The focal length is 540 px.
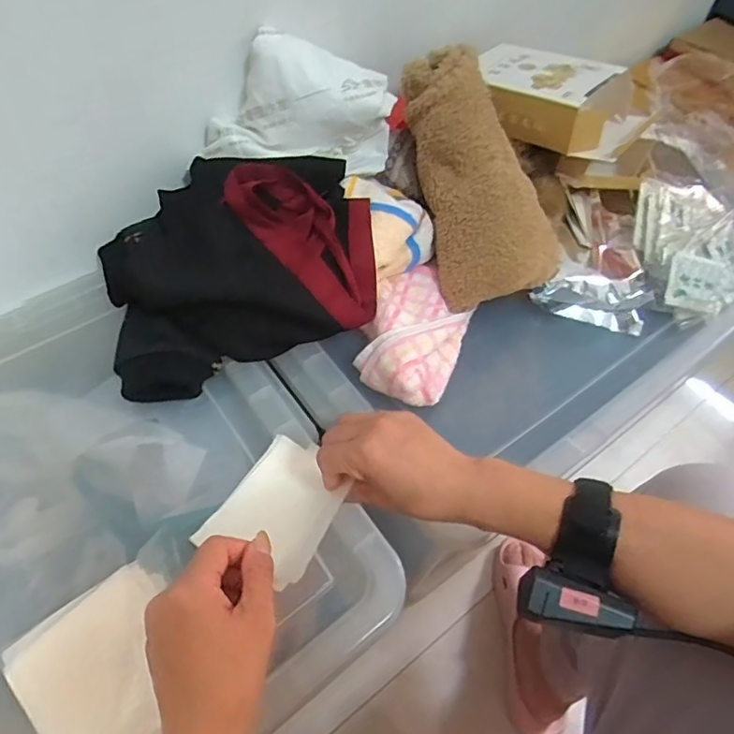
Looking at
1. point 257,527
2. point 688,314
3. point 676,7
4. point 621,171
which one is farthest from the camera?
point 676,7

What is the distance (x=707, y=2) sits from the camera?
1041mm

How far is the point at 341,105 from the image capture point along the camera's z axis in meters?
0.529

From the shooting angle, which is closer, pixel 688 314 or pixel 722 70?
pixel 688 314

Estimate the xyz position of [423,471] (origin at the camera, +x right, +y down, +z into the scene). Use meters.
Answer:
(0.040, 0.074, 0.378)

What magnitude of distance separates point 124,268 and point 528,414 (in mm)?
561

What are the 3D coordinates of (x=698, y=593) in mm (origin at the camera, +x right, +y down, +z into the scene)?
(200, 136, 322)

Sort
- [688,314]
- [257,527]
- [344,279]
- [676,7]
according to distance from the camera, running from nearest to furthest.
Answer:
[257,527] → [344,279] → [688,314] → [676,7]

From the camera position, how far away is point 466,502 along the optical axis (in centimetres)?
37.5

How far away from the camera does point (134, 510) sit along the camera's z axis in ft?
1.548

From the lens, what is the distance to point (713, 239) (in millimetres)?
604

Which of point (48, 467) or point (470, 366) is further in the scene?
point (470, 366)

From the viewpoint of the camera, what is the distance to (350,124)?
0.563 metres

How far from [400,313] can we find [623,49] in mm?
944

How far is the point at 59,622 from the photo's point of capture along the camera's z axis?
400 millimetres

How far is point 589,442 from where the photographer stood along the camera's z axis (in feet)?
1.700

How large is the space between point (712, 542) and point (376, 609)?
0.254 meters

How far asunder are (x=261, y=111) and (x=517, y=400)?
0.506 m

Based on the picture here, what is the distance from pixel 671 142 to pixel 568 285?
0.328 m

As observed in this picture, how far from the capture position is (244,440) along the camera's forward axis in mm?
513

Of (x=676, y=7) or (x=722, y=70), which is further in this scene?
(x=676, y=7)

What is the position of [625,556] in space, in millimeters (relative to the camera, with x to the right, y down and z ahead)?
(165, 121, 343)

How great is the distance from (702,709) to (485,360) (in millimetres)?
487
